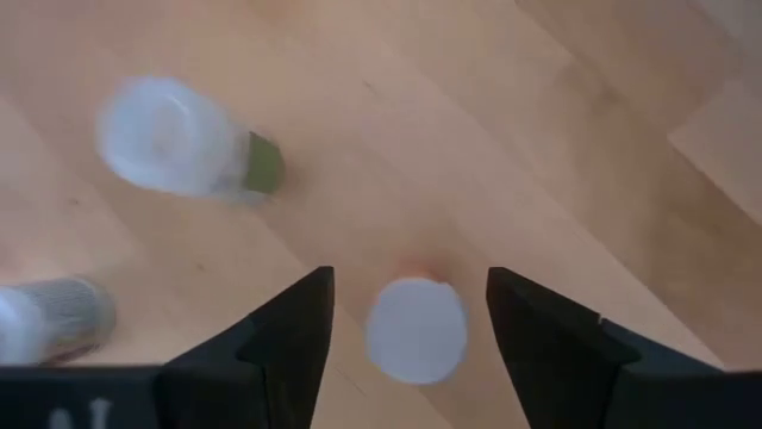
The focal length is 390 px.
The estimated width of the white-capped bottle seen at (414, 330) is 0.026 metres.
